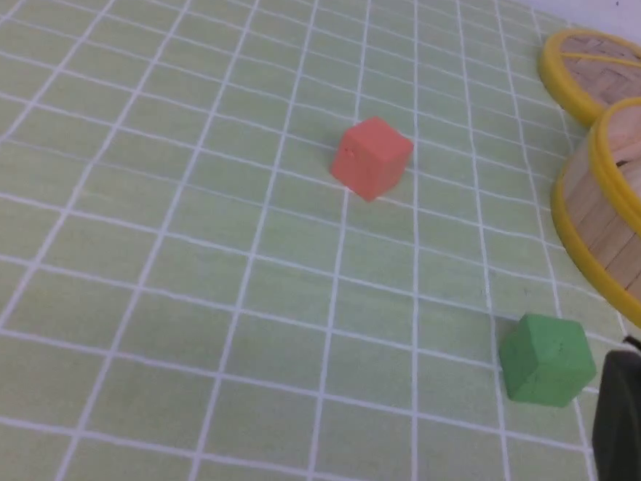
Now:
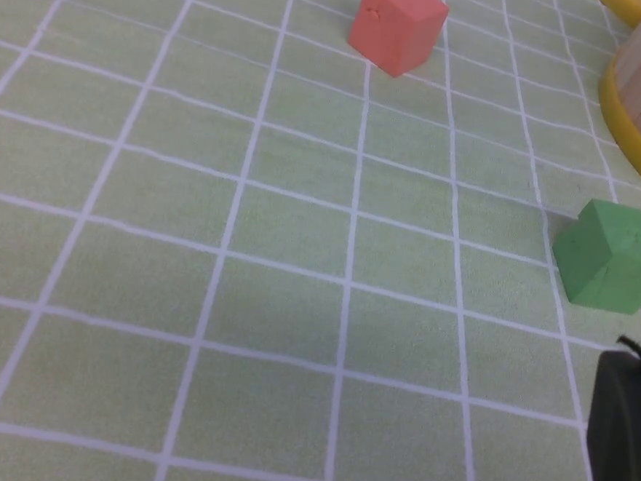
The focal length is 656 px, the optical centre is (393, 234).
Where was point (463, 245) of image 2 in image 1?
[420, 354]
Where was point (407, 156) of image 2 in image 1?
[375, 275]
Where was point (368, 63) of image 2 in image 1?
[347, 190]
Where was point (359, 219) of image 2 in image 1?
[333, 336]
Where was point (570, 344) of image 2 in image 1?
[508, 438]
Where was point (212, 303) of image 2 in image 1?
[211, 420]
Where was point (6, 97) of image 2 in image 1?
[51, 253]
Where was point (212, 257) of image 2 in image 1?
[213, 380]
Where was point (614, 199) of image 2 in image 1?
[556, 300]
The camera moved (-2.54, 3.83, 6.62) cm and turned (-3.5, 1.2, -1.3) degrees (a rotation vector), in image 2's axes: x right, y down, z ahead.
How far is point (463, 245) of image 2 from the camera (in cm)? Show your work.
Same point in image 1: (420, 354)
Lens distortion: small
Without the rotation = (420, 354) rotated by (3.5, -1.2, 1.3) degrees = (404, 313)
Parallax in y = 313 − 245 = 68 px
Pixels from centre = 313 − 234 = 79 px
Depth = (focal length × move down − pixels from centre × move ahead) ÷ parallax = (656 × 3.83 − 79 × 6.62) ÷ 68 = (2512.48 − 522.98) ÷ 68 = 1989.5 ÷ 68 = 29.3 cm
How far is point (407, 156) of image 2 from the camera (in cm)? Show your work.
Same point in image 1: (375, 275)
Lens distortion: small
Without the rotation = (375, 275) rotated by (3.5, -1.2, 1.3) degrees = (361, 234)
Parallax in y = 234 − 156 = 78 px
Pixels from centre = 234 − 234 = 0 px
Depth = (focal length × move down − pixels from centre × move ahead) ÷ parallax = (656 × 3.83 − 0 × 6.62) ÷ 78 = (2512.48 − 0) ÷ 78 = 2512.48 ÷ 78 = 32.2 cm
